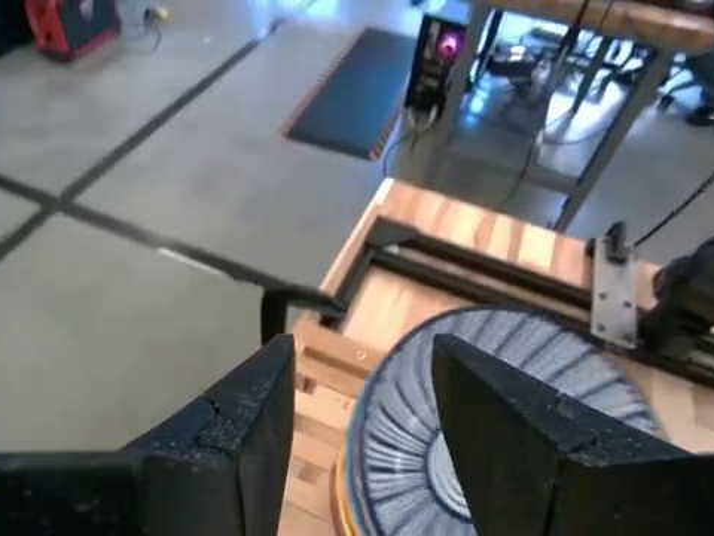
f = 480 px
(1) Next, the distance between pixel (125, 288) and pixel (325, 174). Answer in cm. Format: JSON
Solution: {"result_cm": 104}
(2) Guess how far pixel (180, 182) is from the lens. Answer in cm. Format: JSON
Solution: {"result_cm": 208}
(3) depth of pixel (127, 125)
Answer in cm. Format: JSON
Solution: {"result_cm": 232}
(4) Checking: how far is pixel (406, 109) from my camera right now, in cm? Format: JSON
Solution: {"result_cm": 279}
